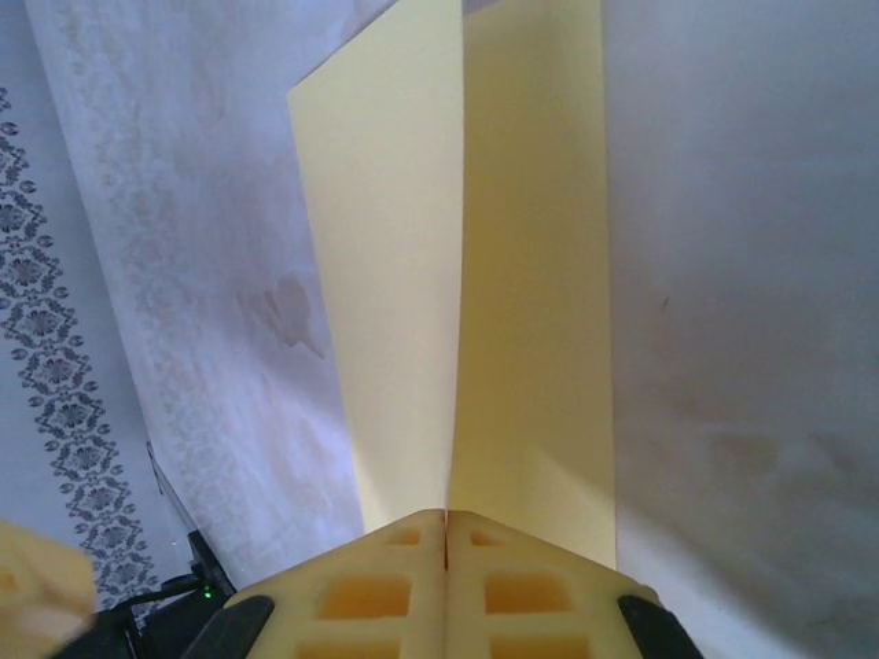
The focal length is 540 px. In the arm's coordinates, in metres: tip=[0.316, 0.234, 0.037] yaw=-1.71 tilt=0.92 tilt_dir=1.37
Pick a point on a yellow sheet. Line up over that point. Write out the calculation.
Yellow sheet: pixel (377, 113)
Spot straight below the gripper: (547, 479)
Error right in the image ≈ -0.054 m
Error up in the image ≈ 0.068 m
Image right, in the arm's axes = (cos(yaw), sin(yaw)) = (cos(-1.71), sin(-1.71)) = (-0.139, -0.990)
Image up, in the arm's axes = (-sin(yaw), cos(yaw)) = (0.990, -0.139)
Move = error right × image right + error up × image up = -0.054 × (-0.139, -0.990) + 0.068 × (0.990, -0.139) = (0.075, 0.044) m
New position = tip + move = (0.316, 0.234) + (0.075, 0.044) = (0.391, 0.278) m
Distance to move = √(0.075² + 0.044²) = 0.087 m
Lined up before moving (within 0.02 m)? 0.087 ≥ 0.02, so no
